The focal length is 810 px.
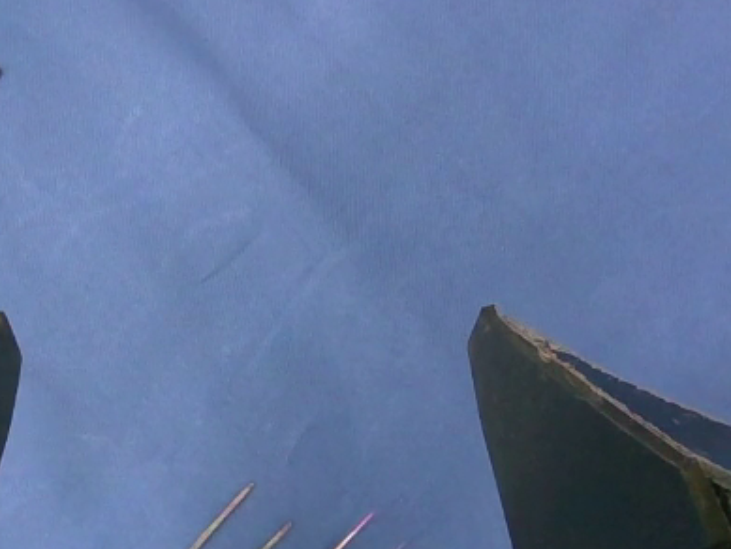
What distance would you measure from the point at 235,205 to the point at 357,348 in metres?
0.055

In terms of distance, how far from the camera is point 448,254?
0.798 ft

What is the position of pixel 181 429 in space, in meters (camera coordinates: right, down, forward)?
(-0.052, 0.044, 0.227)

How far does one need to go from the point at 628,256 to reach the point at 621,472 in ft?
0.534

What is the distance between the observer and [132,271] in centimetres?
23.1

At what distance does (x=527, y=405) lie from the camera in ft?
0.413

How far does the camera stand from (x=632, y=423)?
0.320 ft

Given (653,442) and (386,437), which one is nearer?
(653,442)

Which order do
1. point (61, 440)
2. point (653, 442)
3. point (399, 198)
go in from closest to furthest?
1. point (653, 442)
2. point (61, 440)
3. point (399, 198)

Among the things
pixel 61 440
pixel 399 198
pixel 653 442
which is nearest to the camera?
pixel 653 442

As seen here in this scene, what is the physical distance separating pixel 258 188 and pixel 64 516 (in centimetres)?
10.8

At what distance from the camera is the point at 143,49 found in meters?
0.240

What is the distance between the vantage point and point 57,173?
0.760ft

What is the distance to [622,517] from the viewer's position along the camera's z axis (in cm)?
9.6

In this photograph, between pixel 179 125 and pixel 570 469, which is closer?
pixel 570 469

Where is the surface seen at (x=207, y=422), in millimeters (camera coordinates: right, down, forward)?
(-45, 42, 228)

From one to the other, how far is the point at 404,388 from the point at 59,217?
0.368ft

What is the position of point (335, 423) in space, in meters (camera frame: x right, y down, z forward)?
(-0.009, 0.042, 0.232)

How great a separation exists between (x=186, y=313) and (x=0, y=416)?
99 millimetres

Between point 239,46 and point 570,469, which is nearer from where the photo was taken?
point 570,469

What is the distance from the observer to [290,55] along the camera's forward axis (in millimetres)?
246

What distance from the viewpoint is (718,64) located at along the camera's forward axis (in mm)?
262

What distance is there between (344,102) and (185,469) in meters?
0.117
